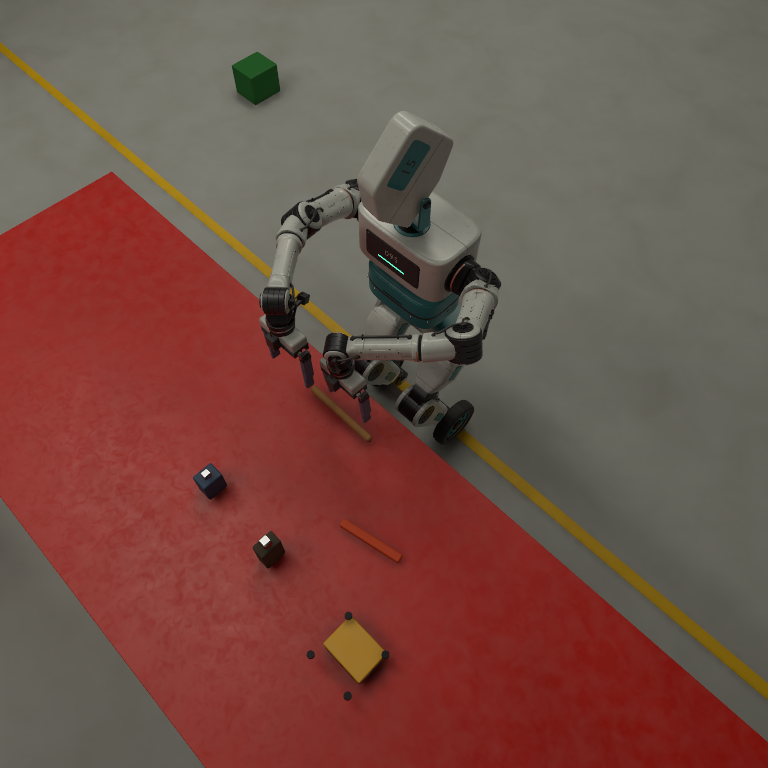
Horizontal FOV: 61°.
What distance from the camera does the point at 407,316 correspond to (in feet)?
6.466

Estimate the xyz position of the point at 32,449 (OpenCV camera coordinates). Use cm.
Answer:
(-96.1, 17.9, 176.6)

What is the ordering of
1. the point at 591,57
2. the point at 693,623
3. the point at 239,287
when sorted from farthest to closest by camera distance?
the point at 591,57 → the point at 693,623 → the point at 239,287

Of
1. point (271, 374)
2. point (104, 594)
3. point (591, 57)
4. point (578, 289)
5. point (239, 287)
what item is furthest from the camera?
point (591, 57)

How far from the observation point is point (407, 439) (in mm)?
1794

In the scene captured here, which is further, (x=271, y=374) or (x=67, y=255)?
(x=67, y=255)

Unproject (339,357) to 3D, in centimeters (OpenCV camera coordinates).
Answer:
(-10.5, -6.2, 151.8)

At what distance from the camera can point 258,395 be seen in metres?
1.860

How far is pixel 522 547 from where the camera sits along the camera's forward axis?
5.392 feet

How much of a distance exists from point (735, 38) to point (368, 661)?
183.10 inches

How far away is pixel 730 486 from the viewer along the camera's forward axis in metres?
2.643

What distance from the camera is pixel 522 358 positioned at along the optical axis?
9.676 feet

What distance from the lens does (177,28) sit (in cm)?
423.1

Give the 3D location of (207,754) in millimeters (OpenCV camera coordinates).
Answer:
(-383, 805, 1404)

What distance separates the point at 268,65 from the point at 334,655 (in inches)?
133.94

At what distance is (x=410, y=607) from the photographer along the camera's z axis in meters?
1.565

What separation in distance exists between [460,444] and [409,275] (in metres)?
1.120

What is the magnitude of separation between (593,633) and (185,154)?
3231 mm

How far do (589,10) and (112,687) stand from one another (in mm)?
4793

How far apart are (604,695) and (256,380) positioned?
3.955 ft

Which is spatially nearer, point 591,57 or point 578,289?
point 578,289

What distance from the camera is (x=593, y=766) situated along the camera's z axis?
1400 millimetres

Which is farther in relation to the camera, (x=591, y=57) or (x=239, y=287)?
(x=591, y=57)
